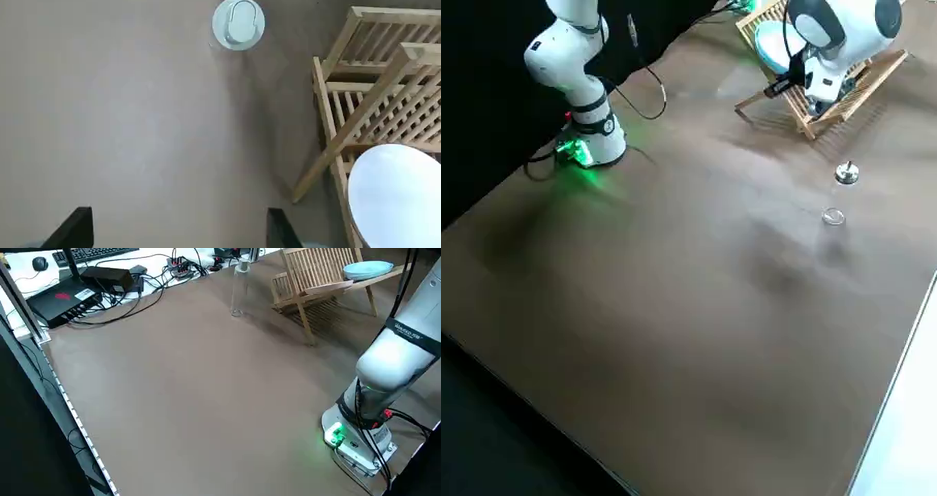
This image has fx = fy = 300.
Operator: For alignment with the pale plate at (399, 212), what lateral step should the arm take? Report lengths in cm. Digits only. Use signs: + is right.
Robot: +29.7
Operator: Homework: in the wrist camera image, how far above or below the gripper axis is the pale plate at (399, 212)? Report lengths in cm. Digits only. Positive means down.
Robot: +12.2
Operator: The pale plate at (399, 212) — how far ahead of the fingertips along the approach axis? Report lengths in cm. Digits only.
Robot: 26.3
